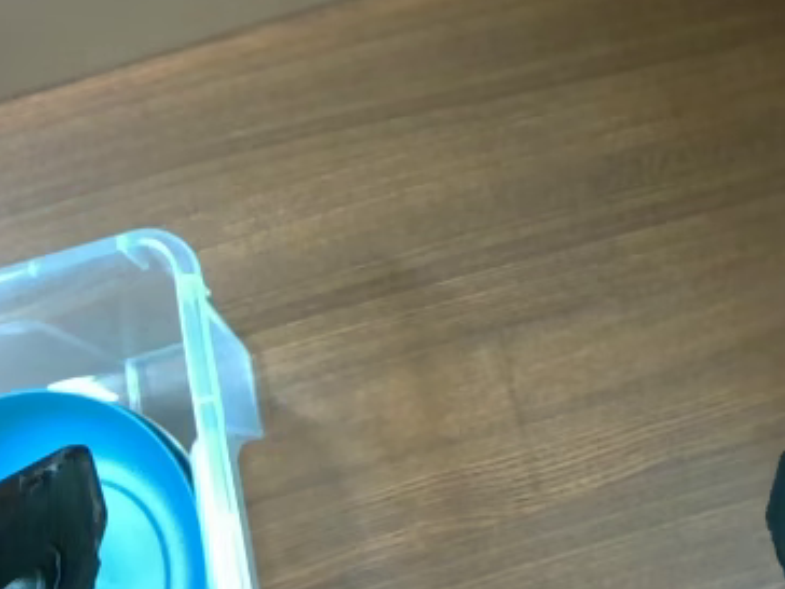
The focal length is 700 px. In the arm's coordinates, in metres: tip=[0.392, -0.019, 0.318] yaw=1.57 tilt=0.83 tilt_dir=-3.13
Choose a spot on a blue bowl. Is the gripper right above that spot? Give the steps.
Blue bowl: pixel (16, 426)
Spot straight below the gripper: (464, 510)
Offset right in the picture ≈ -0.239 m
Offset up in the picture ≈ 0.039 m
Picture right, in the arm's axes = (cos(yaw), sin(yaw)) = (cos(1.57), sin(1.57)) = (0.001, 1.000)
Picture up, in the arm's axes = (-sin(yaw), cos(yaw)) = (-1.000, 0.001)
Move = offset right × picture right + offset up × picture up = -0.239 × (0.001, 1.000) + 0.039 × (-1.000, 0.001) = (-0.039, -0.239) m
Goal = tip + move = (0.392, -0.019) + (-0.039, -0.239) = (0.353, -0.258) m
Distance to move = √((-0.039)² + (-0.239)²) = 0.242 m
Lined up (within 0.02 m)? 0.242 ≥ 0.02, so no
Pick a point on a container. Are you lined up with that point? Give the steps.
Container: pixel (87, 322)
Spot straight below the gripper: (464, 510)
Offset right in the picture ≈ -0.200 m
Offset up in the picture ≈ 0.091 m
Picture right, in the arm's axes = (cos(yaw), sin(yaw)) = (cos(1.57), sin(1.57)) = (0.001, 1.000)
Picture up, in the arm's axes = (-sin(yaw), cos(yaw)) = (-1.000, 0.001)
Move = offset right × picture right + offset up × picture up = -0.200 × (0.001, 1.000) + 0.091 × (-1.000, 0.001) = (-0.091, -0.200) m
Goal = tip + move = (0.392, -0.019) + (-0.091, -0.200) = (0.301, -0.219) m
Distance to move = √((-0.091)² + (-0.200)²) = 0.220 m
Lined up (within 0.02 m)? 0.220 ≥ 0.02, so no
